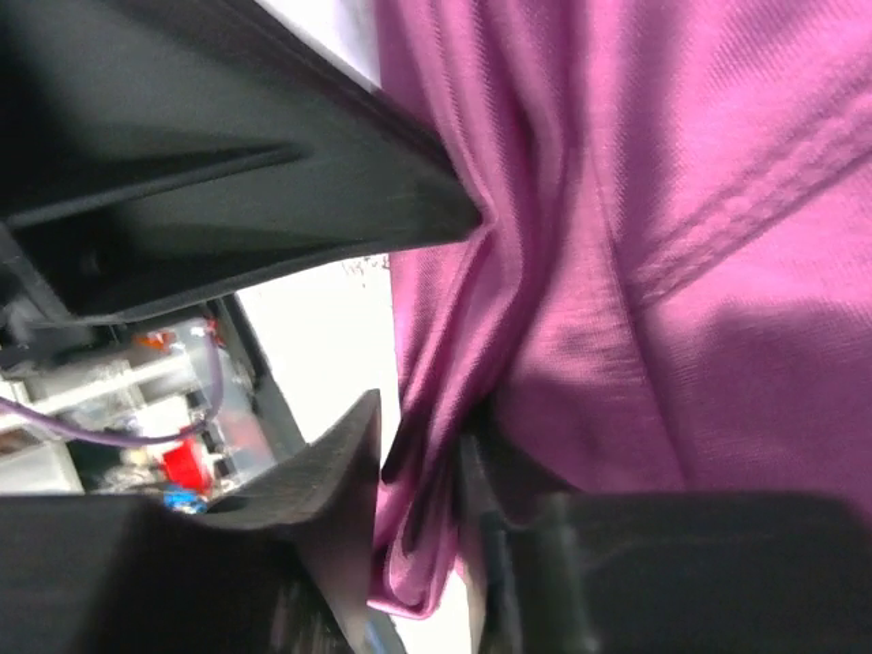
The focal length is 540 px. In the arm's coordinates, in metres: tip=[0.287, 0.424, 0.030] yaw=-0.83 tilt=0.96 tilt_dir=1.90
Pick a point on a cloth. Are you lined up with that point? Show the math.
Cloth: pixel (656, 305)
Where the gripper would land if lowered straight down: (452, 383)
Error right in the picture ≈ 0.058 m
Error up in the picture ≈ 0.051 m
Picture right, in the arm's axes = (cos(yaw), sin(yaw)) = (cos(-0.83), sin(-0.83)) = (0.675, -0.738)
Picture up, in the arm's axes = (-sin(yaw), cos(yaw)) = (0.738, 0.675)
Move = error right × picture right + error up × picture up = 0.058 × (0.675, -0.738) + 0.051 × (0.738, 0.675) = (0.077, -0.008) m
Goal = tip + move = (0.287, 0.424) + (0.077, -0.008) = (0.364, 0.416) m
Distance to move = √(0.077² + (-0.008)²) = 0.077 m
Lined up (within 0.02 m)? 0.077 ≥ 0.02, so no
